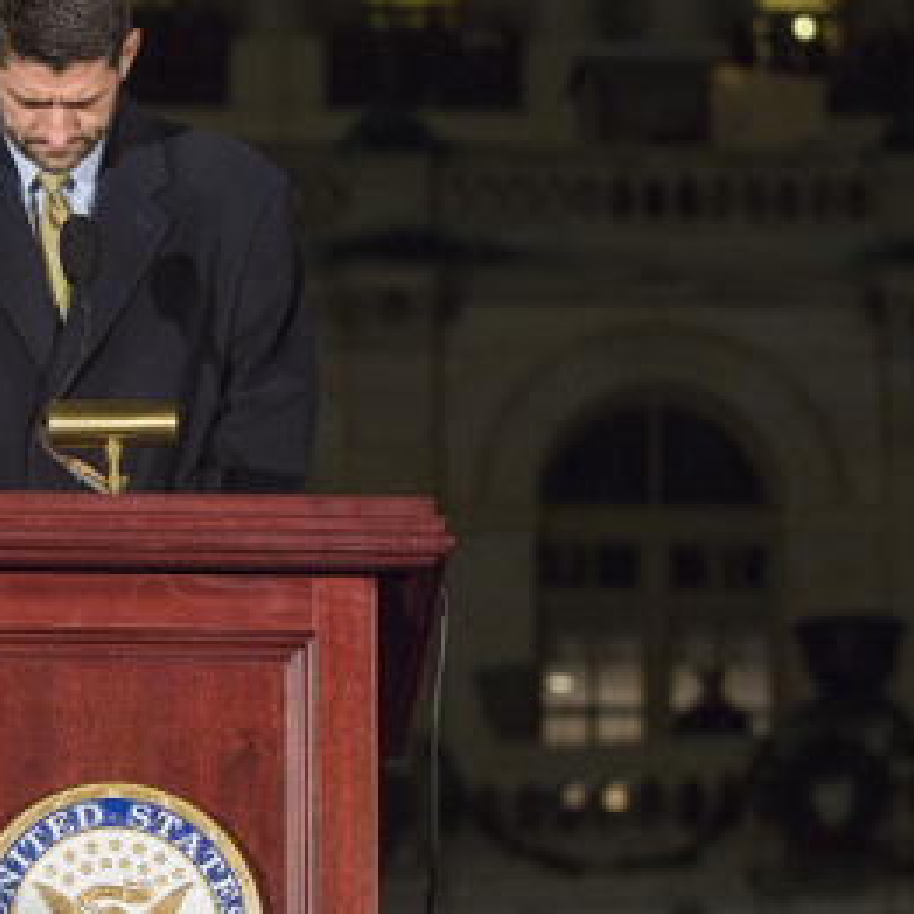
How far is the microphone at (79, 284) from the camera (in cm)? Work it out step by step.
Edges: (73, 213), (81, 484)
Physical size across the view ~ 31.1 cm
Size in the image = sqrt((81 - 73)**2 + (484 - 213)**2) = 271 px
Focal length ~ 5810 px
Distance from the camera = focal length * physical size / size in the image = 5810 * 31.1 / 271 = 666.8 cm
